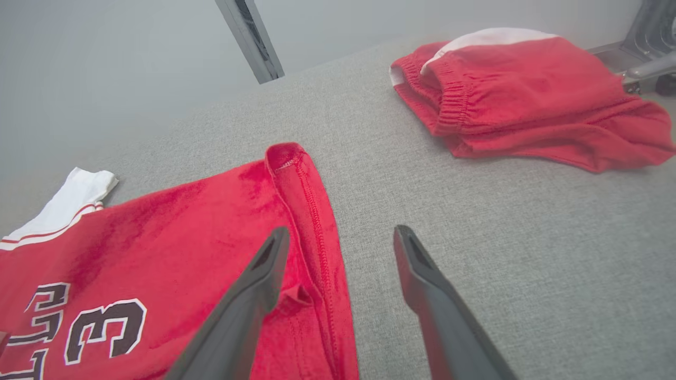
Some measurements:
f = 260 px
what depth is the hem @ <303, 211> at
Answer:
Depth: 7.8 inches.
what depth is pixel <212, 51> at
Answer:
Depth: 22.5 inches.
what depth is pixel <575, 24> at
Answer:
Depth: 23.0 inches.
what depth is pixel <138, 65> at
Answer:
Depth: 22.5 inches.
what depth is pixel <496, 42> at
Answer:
Depth: 8.6 inches.
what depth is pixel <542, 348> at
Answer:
Depth: 5.1 inches.
